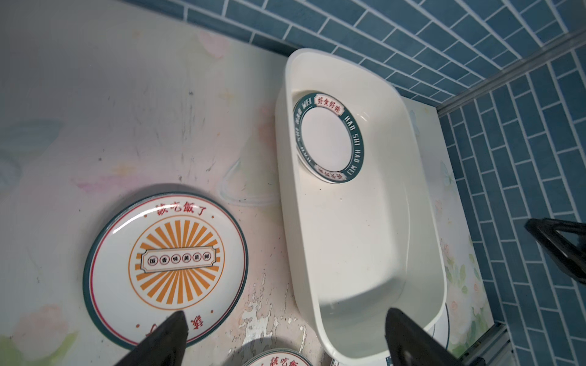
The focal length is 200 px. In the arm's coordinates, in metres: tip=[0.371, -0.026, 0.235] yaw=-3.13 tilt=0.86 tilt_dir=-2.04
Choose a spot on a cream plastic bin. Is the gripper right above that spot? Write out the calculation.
Cream plastic bin: at (367, 262)
Where the gripper would land: (205, 281)
Gap right in the picture ~ 0.313 m
Gap up in the picture ~ 0.020 m
Picture right, in the arm's axes = (cos(yaw), sin(yaw)) = (cos(-3.13), sin(-3.13)) = (-1.000, -0.012)
Picture up, in the arm's axes = (-sin(yaw), cos(yaw)) = (0.012, -1.000)
Move = gap right * picture right + gap up * picture up = 0.313 * (-1.000, -0.012) + 0.020 * (0.012, -1.000) = (-0.313, -0.024) m
New position = tip + move = (0.371, -0.026) + (-0.313, -0.024) = (0.058, -0.050) m
Distance to move = sqrt((-0.313)**2 + (-0.024)**2) = 0.314 m
Lined up (within 0.02 m)? 0.314 >= 0.02, so no
